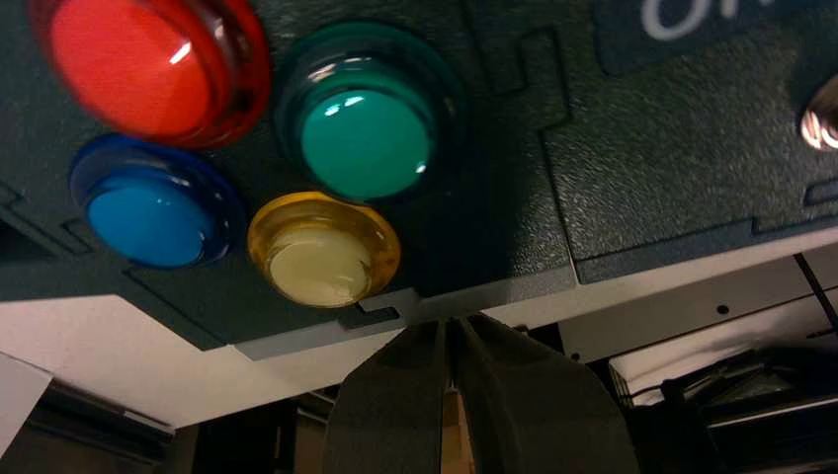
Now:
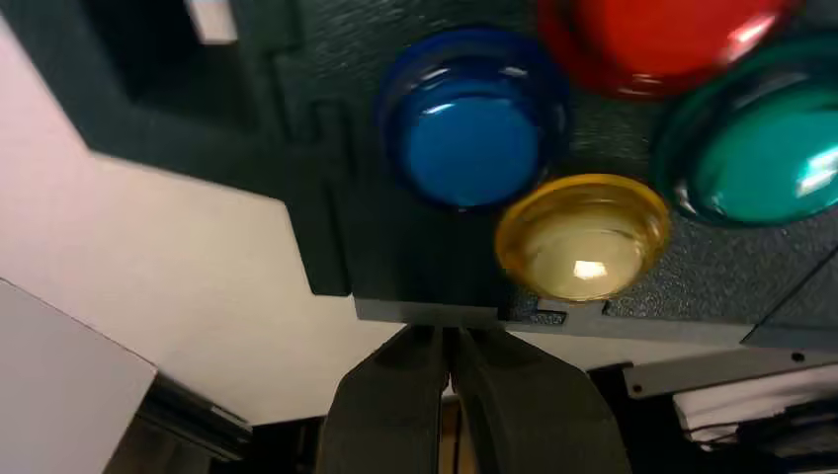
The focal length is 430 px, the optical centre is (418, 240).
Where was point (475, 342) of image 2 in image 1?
on the gripper
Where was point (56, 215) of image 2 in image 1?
out of view
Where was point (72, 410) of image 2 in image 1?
out of view
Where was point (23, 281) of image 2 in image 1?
out of view
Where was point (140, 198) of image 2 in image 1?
out of view
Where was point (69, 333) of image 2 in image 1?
out of view
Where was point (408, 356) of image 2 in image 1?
on the gripper
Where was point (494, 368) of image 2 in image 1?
on the gripper
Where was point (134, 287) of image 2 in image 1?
out of view
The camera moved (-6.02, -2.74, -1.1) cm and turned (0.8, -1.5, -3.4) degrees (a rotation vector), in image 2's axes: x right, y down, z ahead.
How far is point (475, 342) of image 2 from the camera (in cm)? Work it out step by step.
Match in image 1: it moves with the camera, so can't triangulate
Estimated depth: about 10.3 cm
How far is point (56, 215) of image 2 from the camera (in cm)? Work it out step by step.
Match in image 1: out of view, so can't triangulate
Estimated depth: about 21.0 cm
